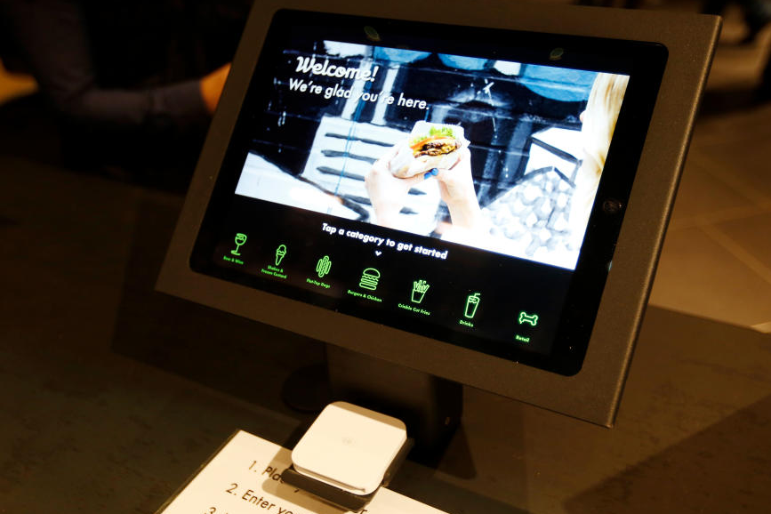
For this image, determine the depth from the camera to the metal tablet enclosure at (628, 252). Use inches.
19.4
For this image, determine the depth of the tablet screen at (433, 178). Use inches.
21.1
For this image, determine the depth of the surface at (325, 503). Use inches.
21.5
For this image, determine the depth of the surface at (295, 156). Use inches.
22.5
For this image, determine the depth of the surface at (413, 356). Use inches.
20.7
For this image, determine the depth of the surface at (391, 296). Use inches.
21.2
